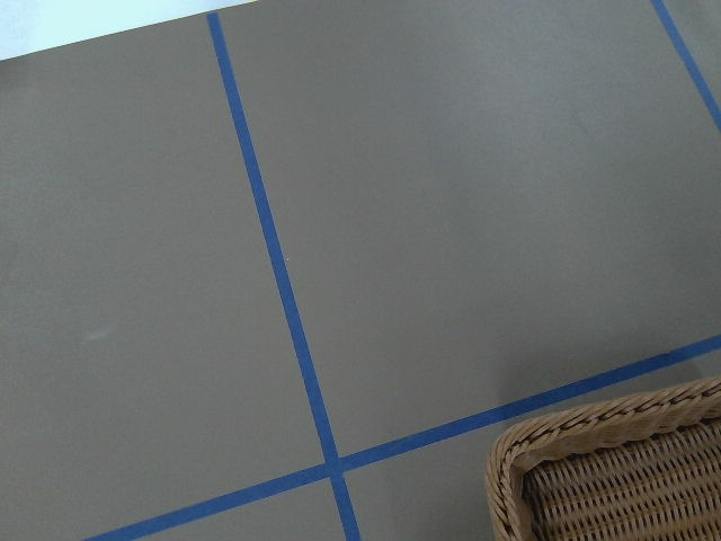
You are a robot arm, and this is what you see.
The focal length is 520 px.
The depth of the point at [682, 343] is 41.2 centimetres.
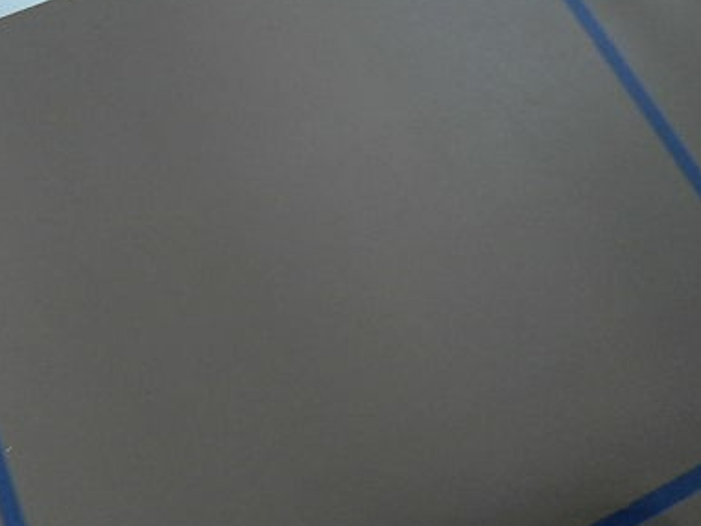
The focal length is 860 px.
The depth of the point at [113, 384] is 43.9 centimetres.
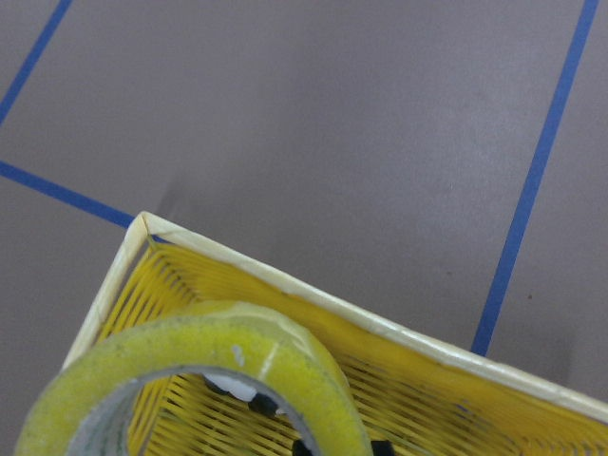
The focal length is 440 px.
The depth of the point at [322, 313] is 24.0 centimetres.
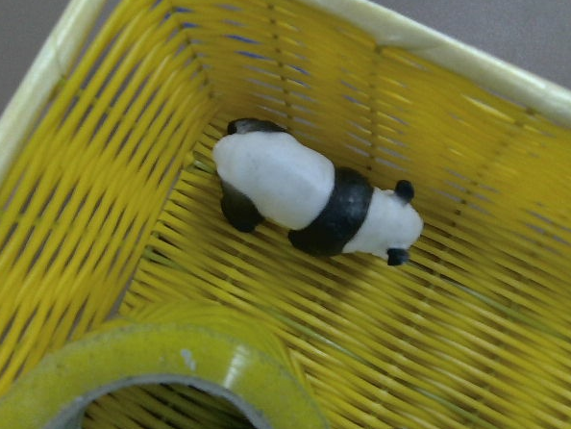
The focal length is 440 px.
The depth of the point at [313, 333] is 18.8 centimetres.
